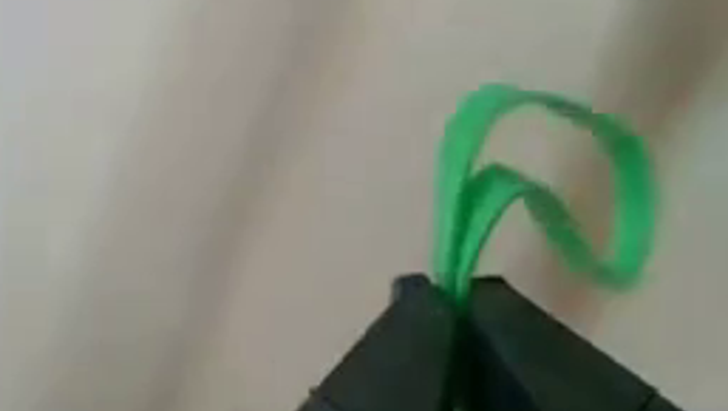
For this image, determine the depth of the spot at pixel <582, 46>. 6.5 inches
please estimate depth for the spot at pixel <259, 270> 7.3 inches
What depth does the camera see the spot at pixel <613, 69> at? 6.5 inches
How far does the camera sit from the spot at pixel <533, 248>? 6.7 inches
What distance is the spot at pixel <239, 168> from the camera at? 7.2 inches
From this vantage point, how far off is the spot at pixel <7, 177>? 7.8 inches
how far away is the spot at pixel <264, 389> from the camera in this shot 7.3 inches
